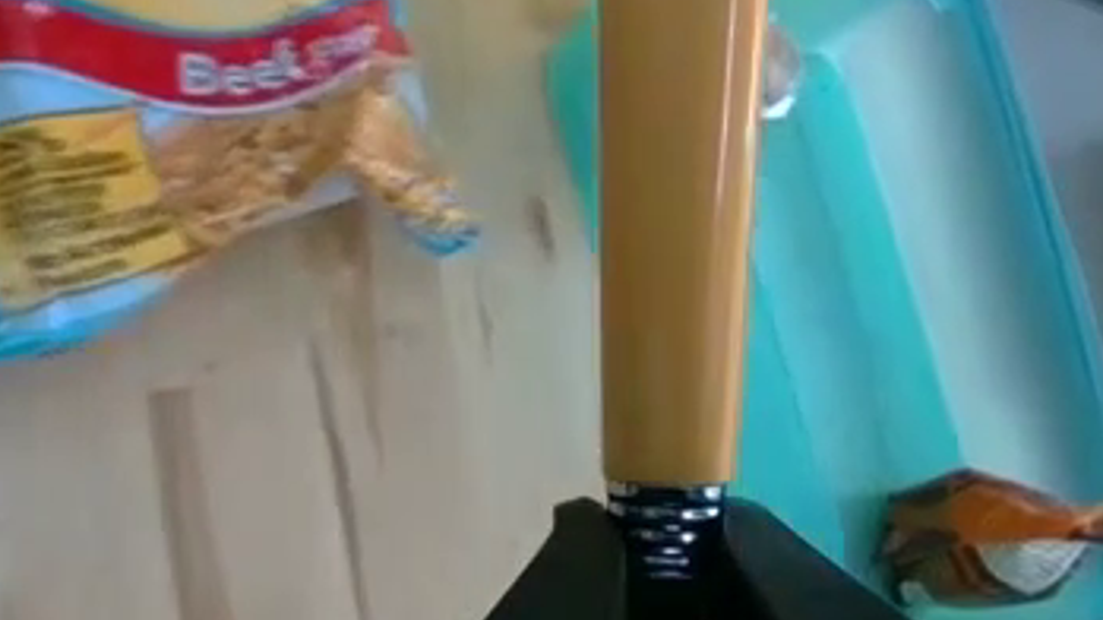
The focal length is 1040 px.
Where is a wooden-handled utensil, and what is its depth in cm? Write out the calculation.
Position in the image: (684, 172)
Edge pixels: (602, 155), (756, 155)
Apparent size = 756 − 602 = 154 px
Actual size ≈ 1.5 cm
Distance from the camera = focal length × actual size ÷ apparent size = 1040 × 1.5 ÷ 154 = 10.1 cm
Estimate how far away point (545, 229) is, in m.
0.330
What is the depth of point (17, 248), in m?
0.195
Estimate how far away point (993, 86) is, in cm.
40.7
